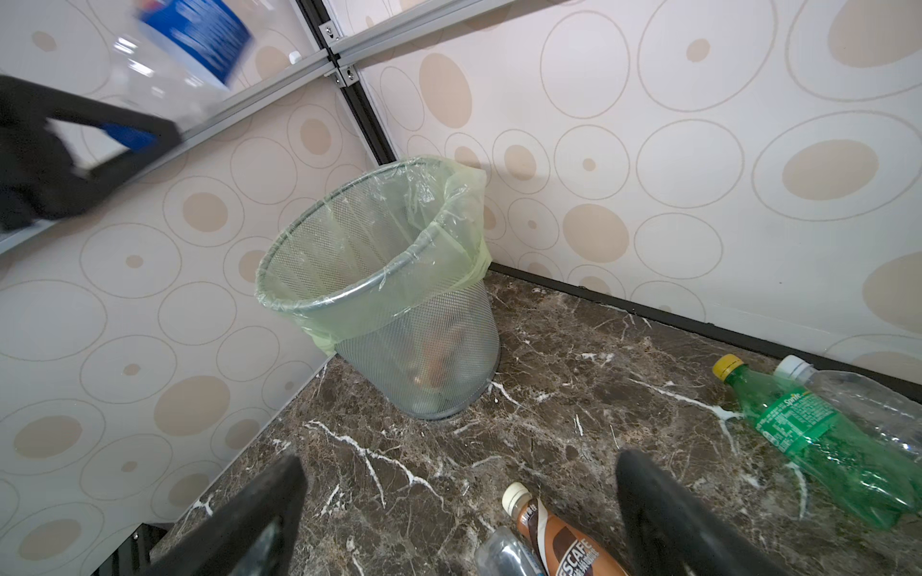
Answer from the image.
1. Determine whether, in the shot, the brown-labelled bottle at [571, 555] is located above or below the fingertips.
below
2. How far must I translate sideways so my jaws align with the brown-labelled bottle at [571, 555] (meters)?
0.104 meters to the right
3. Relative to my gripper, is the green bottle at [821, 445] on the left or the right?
right
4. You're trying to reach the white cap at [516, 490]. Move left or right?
right
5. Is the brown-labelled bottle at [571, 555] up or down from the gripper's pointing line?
down
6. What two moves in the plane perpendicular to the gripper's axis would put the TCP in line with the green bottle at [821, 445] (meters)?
0.327 meters to the right, 0.164 meters down
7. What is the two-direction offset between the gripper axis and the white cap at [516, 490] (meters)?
0.067 meters to the right, 0.274 meters down
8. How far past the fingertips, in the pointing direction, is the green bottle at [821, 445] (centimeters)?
13.3 centimeters
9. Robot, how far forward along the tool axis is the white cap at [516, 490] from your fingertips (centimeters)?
16.7 centimeters
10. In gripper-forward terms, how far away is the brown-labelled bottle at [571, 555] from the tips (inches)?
3.8 inches
